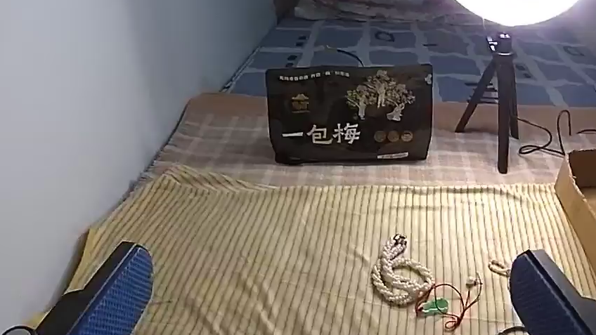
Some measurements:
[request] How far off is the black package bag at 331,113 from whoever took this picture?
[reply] About 617 millimetres.
